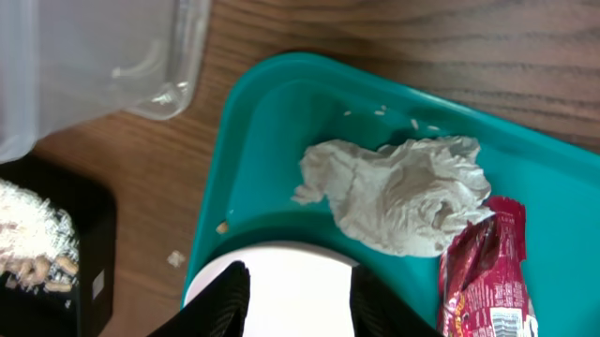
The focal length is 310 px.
Shifting the gripper to the camera's right: is that moving closer to the red snack wrapper?
Yes

If a printed copy of the photo were rotated by 180 degrees twice, where would the red snack wrapper be, left or right?
Right

